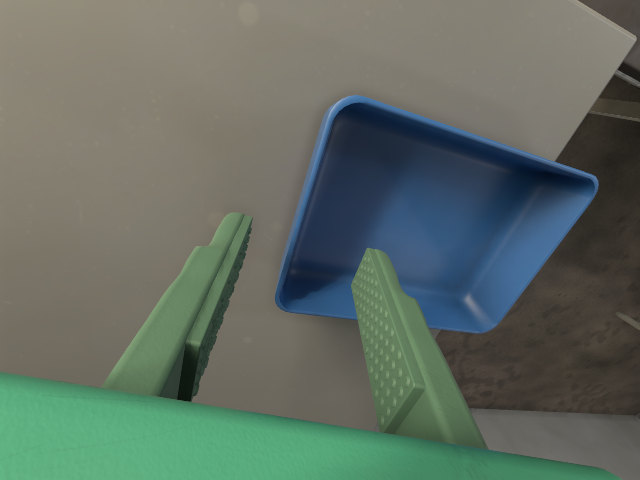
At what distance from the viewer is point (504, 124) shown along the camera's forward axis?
0.179m

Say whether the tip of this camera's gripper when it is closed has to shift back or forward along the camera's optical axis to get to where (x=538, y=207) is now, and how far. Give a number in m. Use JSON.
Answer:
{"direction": "forward", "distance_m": 0.052}

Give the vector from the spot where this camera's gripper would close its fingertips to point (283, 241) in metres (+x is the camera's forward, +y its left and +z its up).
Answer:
(0.049, 0.016, 0.000)

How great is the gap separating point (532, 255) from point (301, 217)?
0.508 ft

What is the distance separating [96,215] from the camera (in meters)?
0.167

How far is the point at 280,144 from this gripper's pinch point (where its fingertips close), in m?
0.057

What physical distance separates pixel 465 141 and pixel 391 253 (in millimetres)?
84

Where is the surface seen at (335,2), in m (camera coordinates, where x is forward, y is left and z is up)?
(0.137, -0.007, 0.106)

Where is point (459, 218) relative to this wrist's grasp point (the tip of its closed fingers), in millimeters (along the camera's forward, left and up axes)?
(58, -99, 16)

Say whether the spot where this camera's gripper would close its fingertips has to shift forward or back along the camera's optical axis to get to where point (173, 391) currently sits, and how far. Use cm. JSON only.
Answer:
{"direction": "back", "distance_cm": 7.9}

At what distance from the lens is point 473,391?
6.584ft

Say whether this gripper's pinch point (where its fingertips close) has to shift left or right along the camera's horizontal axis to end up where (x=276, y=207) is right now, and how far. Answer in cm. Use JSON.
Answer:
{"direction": "left", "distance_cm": 1.9}

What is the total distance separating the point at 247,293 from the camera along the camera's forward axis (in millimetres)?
211

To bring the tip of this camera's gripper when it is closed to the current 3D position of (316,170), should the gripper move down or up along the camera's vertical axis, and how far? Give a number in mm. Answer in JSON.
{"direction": "up", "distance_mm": 33}

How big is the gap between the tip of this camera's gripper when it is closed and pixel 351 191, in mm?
53

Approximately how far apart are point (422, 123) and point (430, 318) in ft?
0.436

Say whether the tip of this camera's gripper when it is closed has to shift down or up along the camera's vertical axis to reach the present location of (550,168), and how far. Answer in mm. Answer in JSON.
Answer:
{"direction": "up", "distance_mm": 40}

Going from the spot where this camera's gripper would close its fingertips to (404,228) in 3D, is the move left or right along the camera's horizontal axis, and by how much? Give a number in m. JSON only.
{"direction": "right", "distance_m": 0.062}

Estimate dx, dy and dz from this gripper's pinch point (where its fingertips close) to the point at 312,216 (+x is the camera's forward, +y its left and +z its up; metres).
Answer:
(0.040, -0.002, 0.016)

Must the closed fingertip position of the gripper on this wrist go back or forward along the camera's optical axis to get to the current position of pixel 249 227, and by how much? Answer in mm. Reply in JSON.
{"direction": "back", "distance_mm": 24}
